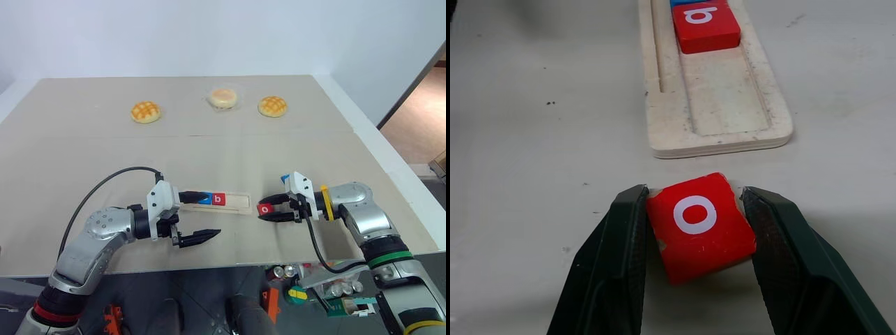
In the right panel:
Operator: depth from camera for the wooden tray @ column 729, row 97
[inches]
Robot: Somewhere near 5.0 in.
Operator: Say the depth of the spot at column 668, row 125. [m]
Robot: I'd say 0.119 m.
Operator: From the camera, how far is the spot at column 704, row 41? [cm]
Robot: It's 14.0 cm away.
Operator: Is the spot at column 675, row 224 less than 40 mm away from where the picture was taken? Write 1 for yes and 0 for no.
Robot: 0
